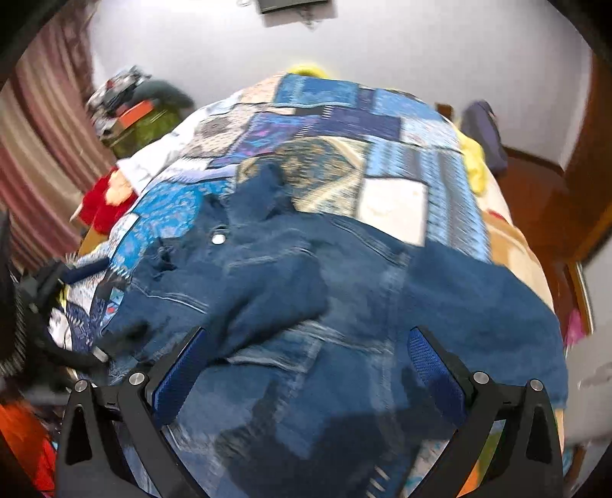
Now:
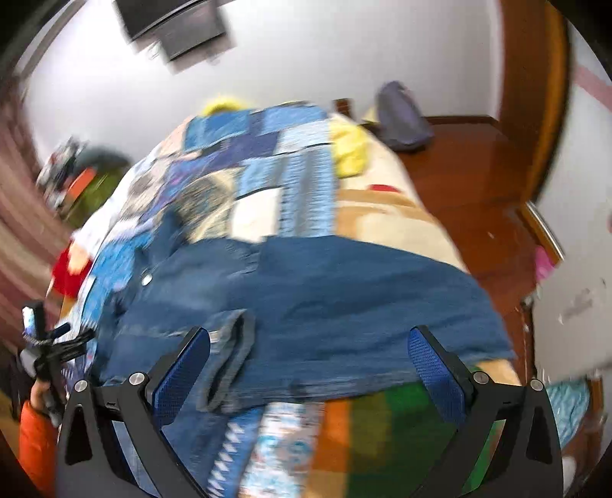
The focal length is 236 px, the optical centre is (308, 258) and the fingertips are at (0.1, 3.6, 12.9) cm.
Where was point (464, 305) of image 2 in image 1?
[557, 356]
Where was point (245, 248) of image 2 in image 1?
[387, 243]
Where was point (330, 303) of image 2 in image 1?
[498, 337]
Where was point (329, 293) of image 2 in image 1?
[498, 327]
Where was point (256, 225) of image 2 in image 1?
[394, 217]
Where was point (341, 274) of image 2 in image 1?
[506, 309]
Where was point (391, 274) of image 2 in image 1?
[532, 317]
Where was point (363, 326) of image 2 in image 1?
[510, 365]
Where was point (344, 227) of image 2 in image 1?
[496, 255]
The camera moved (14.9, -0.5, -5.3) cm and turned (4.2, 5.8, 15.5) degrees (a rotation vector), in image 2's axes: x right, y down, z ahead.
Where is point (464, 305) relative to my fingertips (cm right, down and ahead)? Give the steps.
Same point in image 1: (557, 356)
Lens distortion: too large to triangulate
Depth ~ 22.1 cm
Right of the camera ~ 17.7 cm
Down from the camera ~ 5.4 cm
Offset = (right, down, depth) - fingertips = (17.7, 5.4, 22.1) - (0.1, 3.6, 12.9) = (17.6, 1.8, 9.2) cm
Between the fingers? no
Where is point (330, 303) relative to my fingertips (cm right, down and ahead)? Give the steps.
Same point in image 1: (498, 337)
Lens distortion: too large to triangulate
Depth ~ 22.2 cm
Right of the camera = (x - centre x) * depth / focal length = (330 - 308) * 22.2 / 236 = 2.1 cm
Down from the camera = (y - centre y) * depth / focal length = (303 - 258) * 22.2 / 236 = 4.2 cm
Offset = (right, down, depth) - fingertips = (2.1, 4.2, 22.2) - (0.1, 3.6, 12.9) = (2.0, 0.6, 9.3) cm
Between the fingers? no
